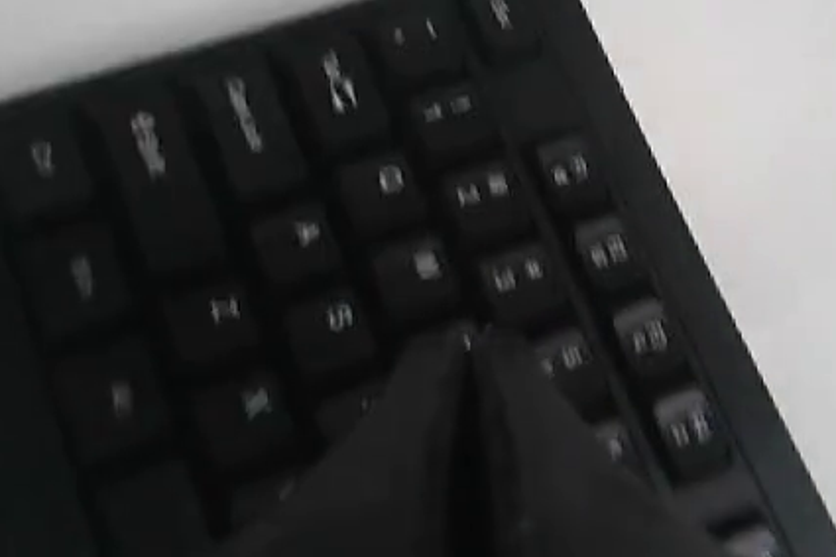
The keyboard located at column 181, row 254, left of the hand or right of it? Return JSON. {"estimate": "left"}
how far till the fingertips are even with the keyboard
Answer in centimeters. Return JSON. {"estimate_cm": 6.2}
